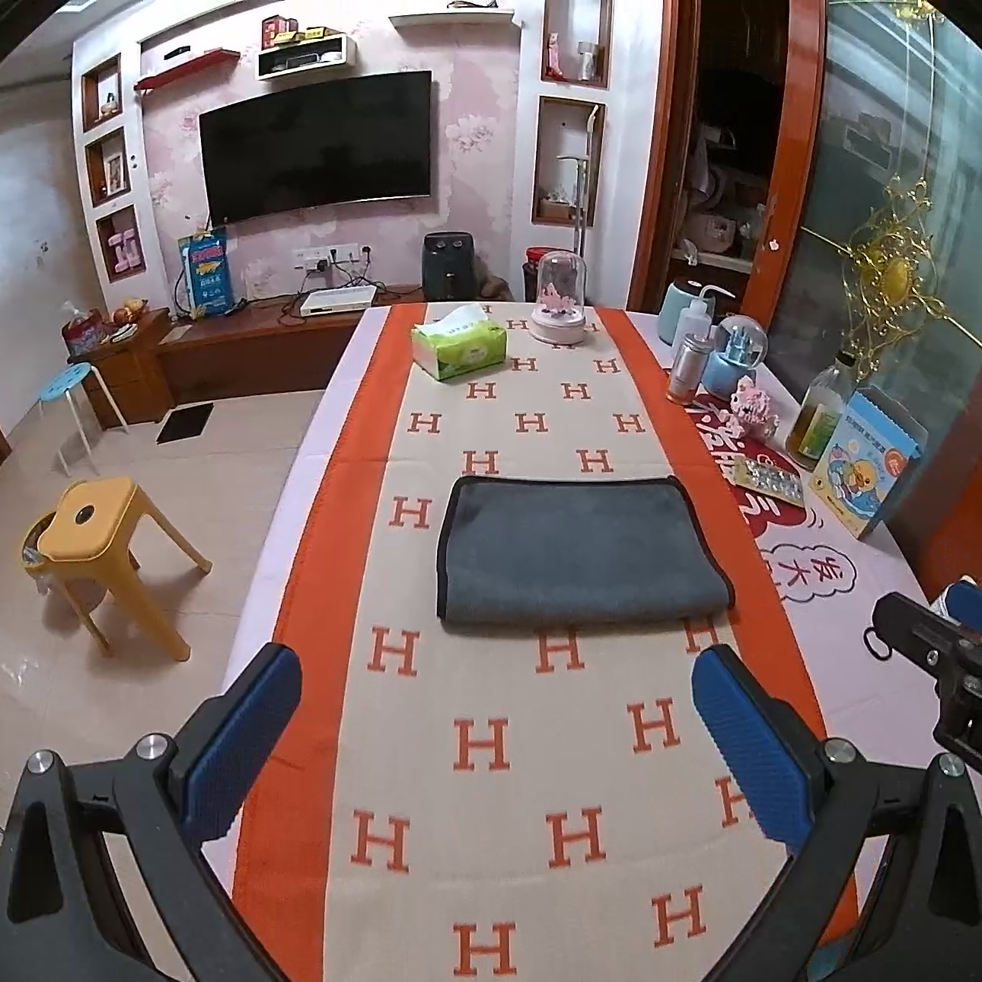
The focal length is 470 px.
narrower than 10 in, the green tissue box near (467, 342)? yes
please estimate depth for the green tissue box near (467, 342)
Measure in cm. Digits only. 70.9
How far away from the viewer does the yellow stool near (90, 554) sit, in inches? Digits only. 32.2
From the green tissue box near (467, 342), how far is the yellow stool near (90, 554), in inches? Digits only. 39.6
